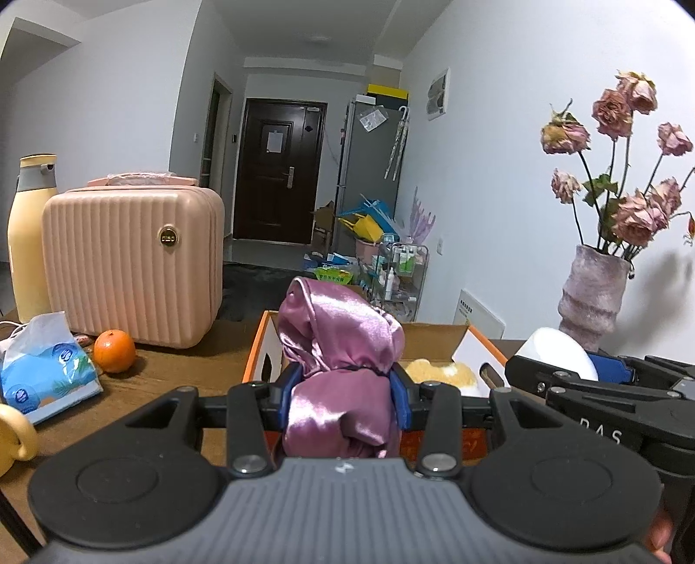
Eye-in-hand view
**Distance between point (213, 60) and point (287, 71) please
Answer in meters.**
About 1.580 meters apart.

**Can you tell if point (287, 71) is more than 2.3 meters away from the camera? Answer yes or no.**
Yes.

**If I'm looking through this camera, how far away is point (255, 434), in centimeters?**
The depth is 7.2 centimeters.

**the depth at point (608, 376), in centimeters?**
It's 15.0 centimeters away.

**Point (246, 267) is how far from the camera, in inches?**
The depth is 49.7 inches.

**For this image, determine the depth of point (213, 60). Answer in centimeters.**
245.7 centimeters from the camera.

